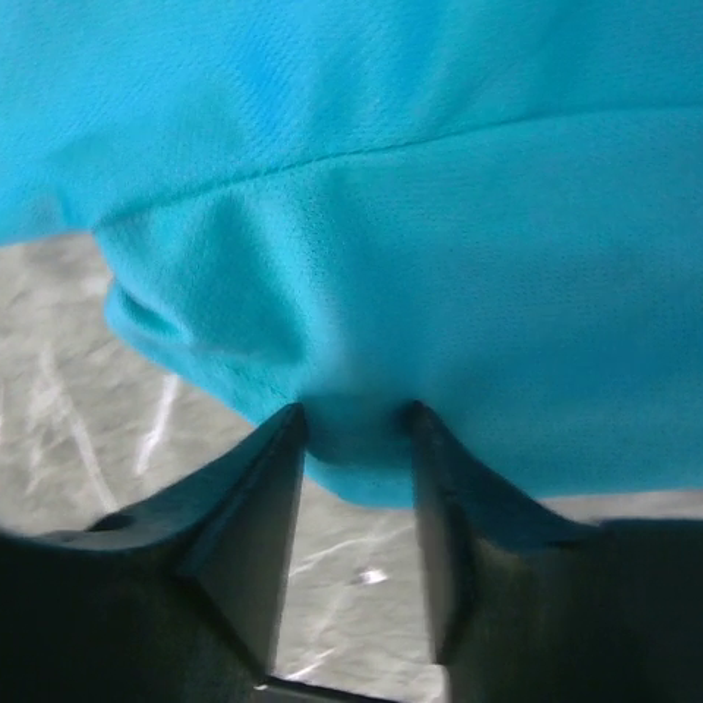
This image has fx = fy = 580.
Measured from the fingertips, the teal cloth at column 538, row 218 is 2.7 in away.
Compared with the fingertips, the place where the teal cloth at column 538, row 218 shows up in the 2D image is higher.
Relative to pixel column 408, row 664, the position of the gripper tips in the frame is higher.
